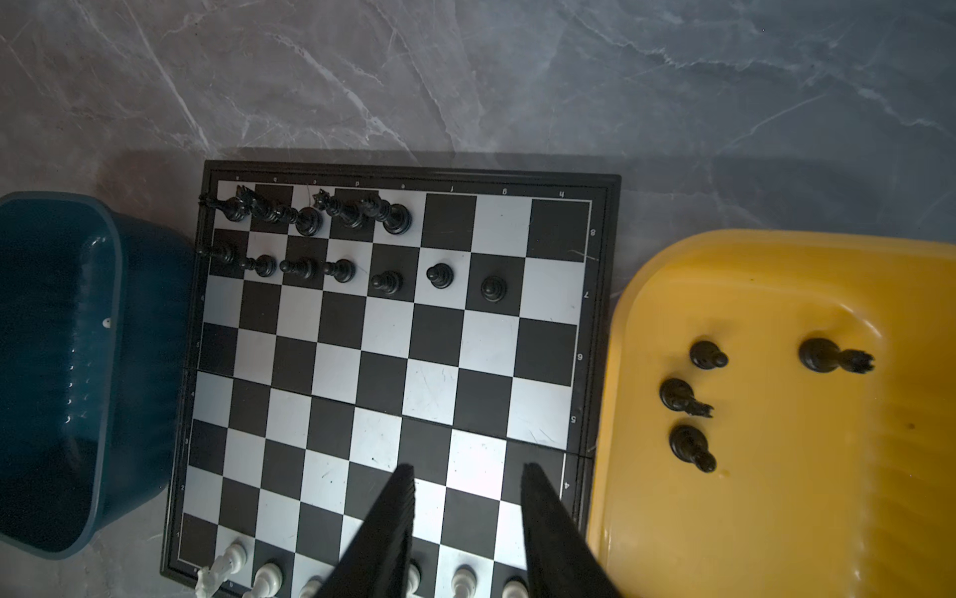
Query: Viewing the camera frame through a mirror by mistake, on which side of the gripper would the white pawn at pixel column 210, row 576 seem to be, right or left?
Result: Right.
Query: After a vertical cut through the gripper's center, which piece, left or right, should I keep to get rid of the white pawn at pixel column 210, row 576?
Result: Right.
